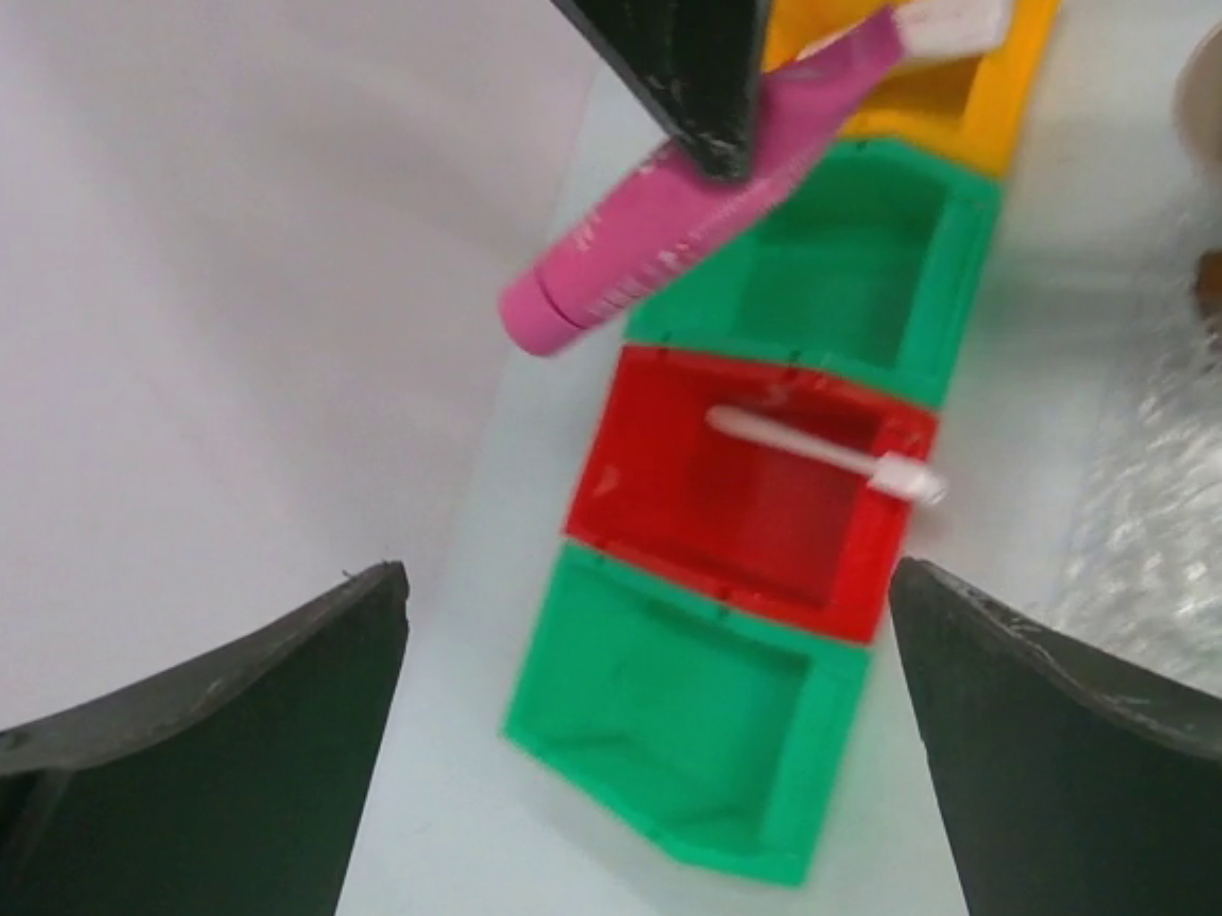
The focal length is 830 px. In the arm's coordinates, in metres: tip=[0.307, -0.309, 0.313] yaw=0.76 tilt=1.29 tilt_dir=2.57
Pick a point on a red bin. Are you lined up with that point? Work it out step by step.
Red bin: at (698, 502)
Spot straight below the gripper: (1091, 647)
Offset right in the picture ~ -0.213 m
Offset up in the picture ~ 0.104 m
Picture right, in the arm's axes = (cos(yaw), sin(yaw)) = (cos(0.76), sin(0.76)) = (0.725, 0.689)
Picture up, in the arm's axes = (-sin(yaw), cos(yaw)) = (-0.689, 0.725)
Move = offset right * picture right + offset up * picture up = -0.213 * (0.725, 0.689) + 0.104 * (-0.689, 0.725) = (-0.226, -0.071) m
Goal = tip + move = (0.307, -0.309) + (-0.226, -0.071) = (0.081, -0.380) m
Distance to move = sqrt((-0.226)**2 + (-0.071)**2) = 0.237 m
Lined up (within 0.02 m)? 0.237 >= 0.02, so no
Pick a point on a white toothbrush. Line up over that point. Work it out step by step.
White toothbrush: at (823, 449)
Spot straight below the gripper: (1091, 647)
Offset right in the picture ~ -0.110 m
Offset up in the picture ~ 0.110 m
Picture right, in the arm's axes = (cos(yaw), sin(yaw)) = (cos(0.76), sin(0.76)) = (0.725, 0.689)
Picture up, in the arm's axes = (-sin(yaw), cos(yaw)) = (-0.689, 0.725)
Move = offset right * picture right + offset up * picture up = -0.110 * (0.725, 0.689) + 0.110 * (-0.689, 0.725) = (-0.156, 0.004) m
Goal = tip + move = (0.307, -0.309) + (-0.156, 0.004) = (0.151, -0.305) m
Distance to move = sqrt((-0.156)**2 + 0.004**2) = 0.156 m
Lined up to begin with (within 0.02 m)? 0.156 >= 0.02, so no
